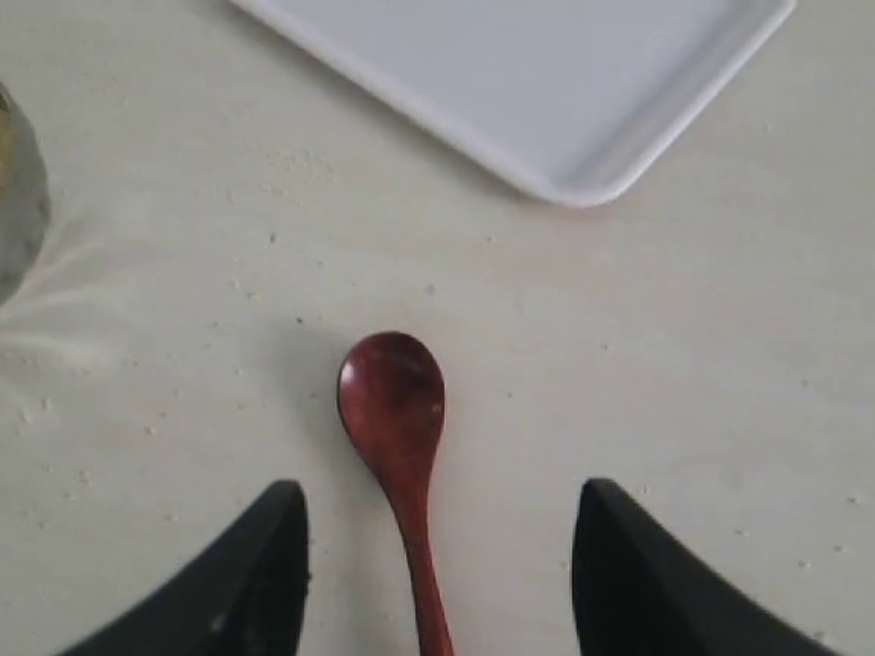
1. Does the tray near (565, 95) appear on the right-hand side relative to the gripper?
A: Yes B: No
A
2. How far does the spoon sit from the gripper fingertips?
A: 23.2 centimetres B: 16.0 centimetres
B
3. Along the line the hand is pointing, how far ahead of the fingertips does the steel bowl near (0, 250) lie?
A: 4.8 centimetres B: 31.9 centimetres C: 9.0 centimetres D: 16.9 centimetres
D
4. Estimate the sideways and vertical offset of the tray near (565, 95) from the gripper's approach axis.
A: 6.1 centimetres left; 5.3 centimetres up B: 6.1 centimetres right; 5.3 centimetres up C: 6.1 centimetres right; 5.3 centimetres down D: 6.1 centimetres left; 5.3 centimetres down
B
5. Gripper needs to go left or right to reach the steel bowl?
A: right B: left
B
